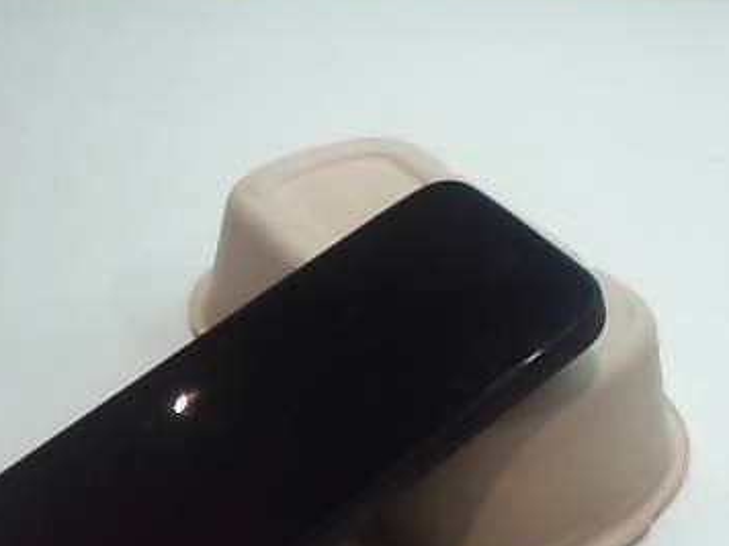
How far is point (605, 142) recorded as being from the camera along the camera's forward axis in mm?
451

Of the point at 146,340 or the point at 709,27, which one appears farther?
the point at 709,27

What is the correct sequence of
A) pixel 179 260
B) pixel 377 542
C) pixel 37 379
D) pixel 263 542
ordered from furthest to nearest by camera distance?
pixel 179 260
pixel 37 379
pixel 377 542
pixel 263 542

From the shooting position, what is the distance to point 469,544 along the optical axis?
0.246 m

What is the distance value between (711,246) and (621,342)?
0.149 m

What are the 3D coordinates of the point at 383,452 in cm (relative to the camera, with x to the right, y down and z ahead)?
(0.5, 4.2, 21.8)

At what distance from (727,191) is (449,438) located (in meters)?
0.253

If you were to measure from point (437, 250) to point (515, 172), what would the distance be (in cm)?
18.5

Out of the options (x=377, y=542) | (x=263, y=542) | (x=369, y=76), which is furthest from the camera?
(x=369, y=76)

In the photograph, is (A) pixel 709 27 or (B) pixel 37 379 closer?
(B) pixel 37 379

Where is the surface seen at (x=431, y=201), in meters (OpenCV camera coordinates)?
(0.019, -0.021, 0.268)

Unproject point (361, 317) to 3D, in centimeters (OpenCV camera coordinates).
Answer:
(-0.1, 1.2, 24.6)

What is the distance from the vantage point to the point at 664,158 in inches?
17.20

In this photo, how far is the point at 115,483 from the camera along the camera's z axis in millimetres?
236

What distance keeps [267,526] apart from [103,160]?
0.876 feet

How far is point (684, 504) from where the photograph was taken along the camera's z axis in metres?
0.270

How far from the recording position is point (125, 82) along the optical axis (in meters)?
0.506

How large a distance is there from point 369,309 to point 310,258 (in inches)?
1.81

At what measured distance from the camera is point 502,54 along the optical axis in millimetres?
537

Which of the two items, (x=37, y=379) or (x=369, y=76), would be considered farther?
(x=369, y=76)

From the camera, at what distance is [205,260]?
0.374 m

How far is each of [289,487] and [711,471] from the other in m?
0.137

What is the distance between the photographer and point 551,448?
0.788 ft
